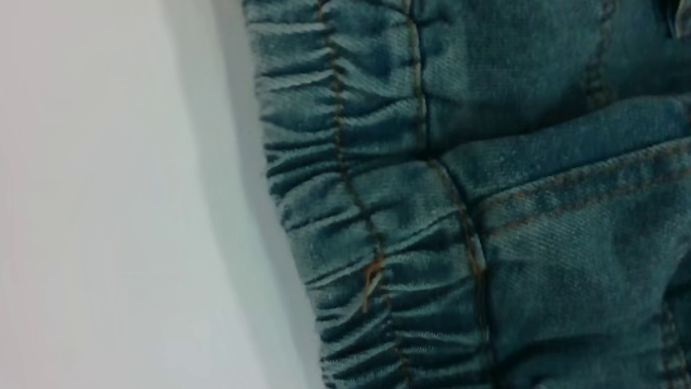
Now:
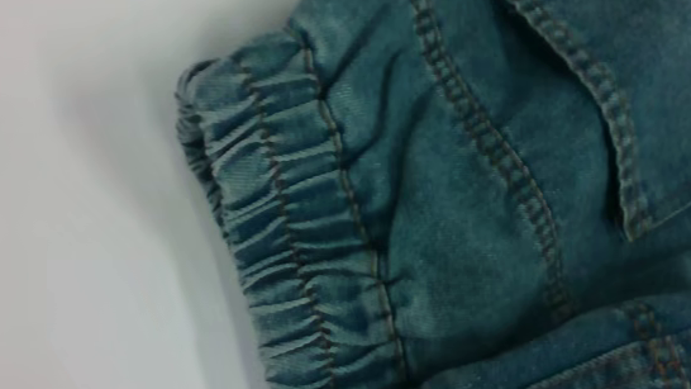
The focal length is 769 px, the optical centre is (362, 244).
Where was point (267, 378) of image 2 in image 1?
[262, 116]
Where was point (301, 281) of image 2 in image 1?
[317, 2]
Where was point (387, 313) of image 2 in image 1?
[416, 60]
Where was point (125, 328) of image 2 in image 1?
[82, 28]
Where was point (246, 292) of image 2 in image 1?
[246, 2]
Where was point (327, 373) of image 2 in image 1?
[334, 122]
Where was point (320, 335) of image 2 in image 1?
[332, 73]
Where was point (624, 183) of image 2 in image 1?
out of view
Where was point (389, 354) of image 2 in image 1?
[410, 112]
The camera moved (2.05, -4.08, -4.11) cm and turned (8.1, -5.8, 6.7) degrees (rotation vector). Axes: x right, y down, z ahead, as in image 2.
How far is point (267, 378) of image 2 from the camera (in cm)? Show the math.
In image 1: (262, 116)
Lens distortion: small
With the camera's turn undone = (262, 116) rotated by (-8.1, 5.8, -6.7) degrees = (333, 234)
Shift in y = 234 - 378 = -144 px
Pixels from centre = 234 - 244 = -10 px
Depth = (focal length * move down - pixels from centre * move ahead) / shift = (769 * (-4.08) - (-10) * (-4.11)) / (-144) = (-3137.52 - 41.1) / (-144) = -3178.62 / (-144) = 22.1 cm
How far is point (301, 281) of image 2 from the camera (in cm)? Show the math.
In image 1: (317, 2)
Lens distortion: small
With the camera's turn undone = (317, 2) rotated by (-8.1, 5.8, -6.7) degrees = (374, 120)
Shift in y = 120 - 281 = -161 px
Pixels from centre = 120 - 244 = -124 px
Depth = (focal length * move down - pixels from centre * move ahead) / shift = (769 * (-4.08) - (-124) * (-4.11)) / (-161) = (-3137.52 - 509.64) / (-161) = -3647.16 / (-161) = 22.7 cm
